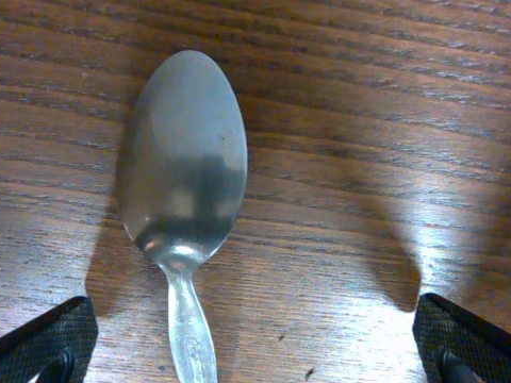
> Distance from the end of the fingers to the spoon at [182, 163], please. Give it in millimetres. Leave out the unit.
48
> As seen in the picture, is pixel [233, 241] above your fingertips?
yes
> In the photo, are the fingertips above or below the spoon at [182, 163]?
below
